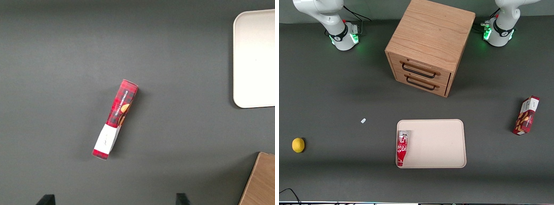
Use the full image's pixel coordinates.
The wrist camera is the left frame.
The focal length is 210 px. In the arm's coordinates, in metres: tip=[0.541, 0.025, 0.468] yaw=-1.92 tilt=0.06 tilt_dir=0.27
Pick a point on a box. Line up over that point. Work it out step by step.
Box: at (115, 118)
Going straight down, the gripper lands at: (129, 128)
Error right in the image ≈ -0.032 m
Error up in the image ≈ 0.037 m
Image right, in the arm's axes = (cos(yaw), sin(yaw)) = (cos(-1.92), sin(-1.92)) = (-0.342, -0.940)
Image up, in the arm's axes = (-sin(yaw), cos(yaw)) = (0.940, -0.342)
Move = error right · image right + error up · image up = -0.032 · (-0.342, -0.940) + 0.037 · (0.940, -0.342) = (0.046, 0.017) m
Target = tip + move = (0.541, 0.025) + (0.046, 0.017) = (0.587, 0.042) m
Distance to move = √(0.046² + 0.017²) = 0.049 m
Lined up to begin with (within 0.02 m)? 0.049 ≥ 0.02, so no
